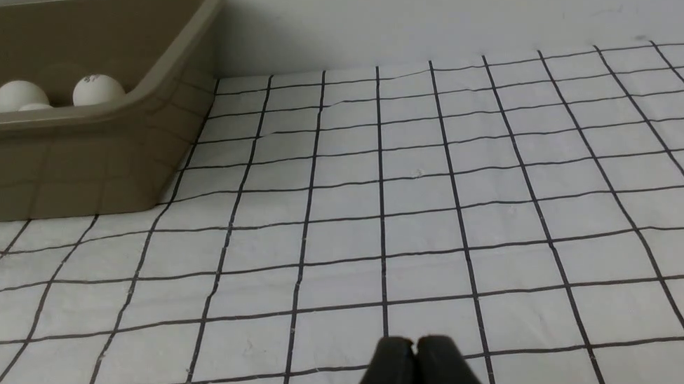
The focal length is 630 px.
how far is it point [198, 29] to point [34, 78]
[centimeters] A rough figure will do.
24 cm.
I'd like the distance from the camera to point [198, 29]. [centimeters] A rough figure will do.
45 cm.
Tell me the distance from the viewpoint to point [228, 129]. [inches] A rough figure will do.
21 in.
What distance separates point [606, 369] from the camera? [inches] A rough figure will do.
11 in.
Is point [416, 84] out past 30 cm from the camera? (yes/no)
Yes.
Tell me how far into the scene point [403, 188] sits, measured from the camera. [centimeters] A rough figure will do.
42 cm.
